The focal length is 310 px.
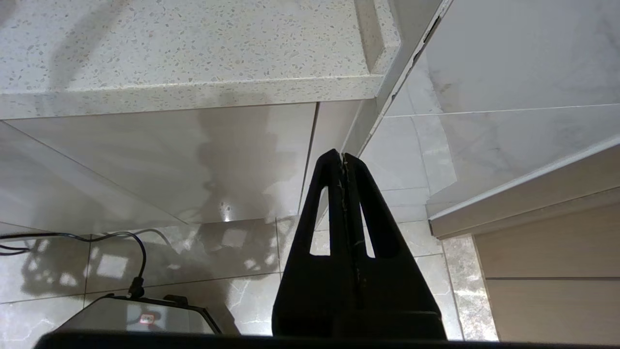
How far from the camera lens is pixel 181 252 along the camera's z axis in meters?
1.173

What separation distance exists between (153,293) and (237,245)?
33.9 cm

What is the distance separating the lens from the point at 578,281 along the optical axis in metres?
0.825

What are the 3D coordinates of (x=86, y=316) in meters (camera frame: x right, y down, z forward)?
(-0.593, 0.369, 0.813)

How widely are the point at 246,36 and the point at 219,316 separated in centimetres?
110.3

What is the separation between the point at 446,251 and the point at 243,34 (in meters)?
1.096

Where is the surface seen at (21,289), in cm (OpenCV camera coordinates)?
(-102.9, 40.0, 109.7)

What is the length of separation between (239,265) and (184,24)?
3.381ft

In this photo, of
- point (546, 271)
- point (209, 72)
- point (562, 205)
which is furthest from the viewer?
point (546, 271)

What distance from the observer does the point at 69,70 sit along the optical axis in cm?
26.5

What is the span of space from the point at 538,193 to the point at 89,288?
4.715ft

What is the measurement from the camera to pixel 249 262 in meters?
1.192

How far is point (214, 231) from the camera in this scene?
3.932 ft

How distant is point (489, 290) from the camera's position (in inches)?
44.69

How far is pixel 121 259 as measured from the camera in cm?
115.6

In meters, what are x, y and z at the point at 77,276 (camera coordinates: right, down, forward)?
(-0.854, 0.366, 1.127)

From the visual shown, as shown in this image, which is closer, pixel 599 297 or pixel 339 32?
pixel 339 32

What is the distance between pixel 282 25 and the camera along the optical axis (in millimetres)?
296

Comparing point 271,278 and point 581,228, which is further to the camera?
point 271,278

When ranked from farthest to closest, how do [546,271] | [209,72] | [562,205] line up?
[546,271]
[562,205]
[209,72]

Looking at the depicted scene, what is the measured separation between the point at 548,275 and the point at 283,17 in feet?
3.374

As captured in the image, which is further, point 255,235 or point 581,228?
point 255,235

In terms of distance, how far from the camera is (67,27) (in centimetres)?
28.6
